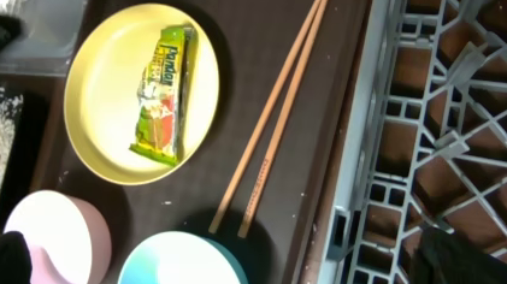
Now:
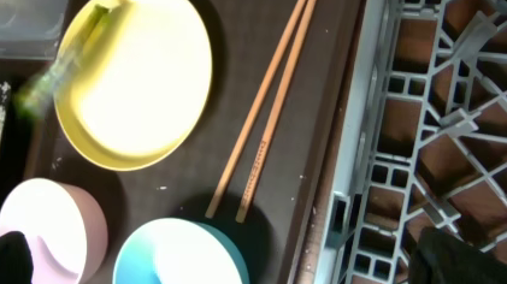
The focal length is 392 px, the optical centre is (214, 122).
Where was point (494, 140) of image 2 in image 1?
[485, 162]
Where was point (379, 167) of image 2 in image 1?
[378, 186]
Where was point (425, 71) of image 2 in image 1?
[421, 96]
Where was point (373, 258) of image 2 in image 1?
[372, 274]
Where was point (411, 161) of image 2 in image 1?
[407, 181]
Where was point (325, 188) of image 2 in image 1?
[326, 206]
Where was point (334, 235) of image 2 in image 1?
[334, 249]
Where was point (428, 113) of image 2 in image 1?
[423, 136]
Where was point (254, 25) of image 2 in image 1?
[259, 49]
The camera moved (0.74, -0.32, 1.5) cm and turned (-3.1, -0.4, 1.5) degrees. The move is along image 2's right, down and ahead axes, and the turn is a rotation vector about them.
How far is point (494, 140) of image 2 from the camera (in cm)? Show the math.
In image 1: (485, 162)
Lens distortion: small
Without the rotation = (485, 162) rotated by (3.1, 0.4, -1.5) degrees = (489, 134)
Disparity in y = 134 - 140 = -6 px, too small to triangulate
Estimated depth ≈ 25.7 cm
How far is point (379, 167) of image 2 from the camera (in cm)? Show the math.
In image 1: (378, 186)
Lens distortion: small
Without the rotation = (378, 186) rotated by (3.1, 0.4, -1.5) degrees = (381, 160)
Disparity in y = 160 - 167 = -7 px, too small to triangulate
Estimated depth ≈ 28.7 cm
